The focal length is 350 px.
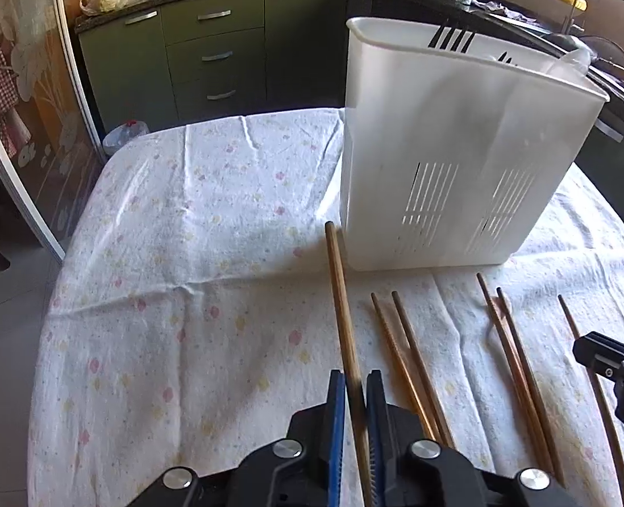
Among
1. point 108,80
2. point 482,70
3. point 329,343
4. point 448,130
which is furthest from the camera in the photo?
point 108,80

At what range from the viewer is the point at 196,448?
0.17 meters

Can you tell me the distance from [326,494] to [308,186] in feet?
0.89

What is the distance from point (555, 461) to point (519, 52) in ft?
0.86

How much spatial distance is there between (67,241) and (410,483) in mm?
1342

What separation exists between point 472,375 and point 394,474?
153 millimetres

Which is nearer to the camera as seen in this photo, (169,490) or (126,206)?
(169,490)

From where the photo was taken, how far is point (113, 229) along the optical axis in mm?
284

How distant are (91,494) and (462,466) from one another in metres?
0.21

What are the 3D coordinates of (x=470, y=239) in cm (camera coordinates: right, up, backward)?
(10.7, 1.1, -22.1)

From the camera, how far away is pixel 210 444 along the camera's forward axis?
16.9 centimetres

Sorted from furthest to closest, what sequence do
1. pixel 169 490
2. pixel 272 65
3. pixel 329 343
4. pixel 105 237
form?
1. pixel 272 65
2. pixel 105 237
3. pixel 329 343
4. pixel 169 490

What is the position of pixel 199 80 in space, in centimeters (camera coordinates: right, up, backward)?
(-58.1, 87.4, -154.8)

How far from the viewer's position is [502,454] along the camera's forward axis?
0.16 m

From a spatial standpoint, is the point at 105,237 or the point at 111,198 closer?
the point at 105,237

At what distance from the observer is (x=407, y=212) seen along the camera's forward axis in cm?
20.0

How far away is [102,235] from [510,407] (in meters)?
0.35

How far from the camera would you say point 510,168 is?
0.563 feet

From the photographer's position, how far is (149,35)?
4.127ft

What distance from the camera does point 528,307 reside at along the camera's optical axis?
8.82 inches

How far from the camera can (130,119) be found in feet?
5.07

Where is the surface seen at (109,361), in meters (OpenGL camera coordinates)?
(-0.140, -0.068, -0.202)

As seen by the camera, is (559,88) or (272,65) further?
(272,65)
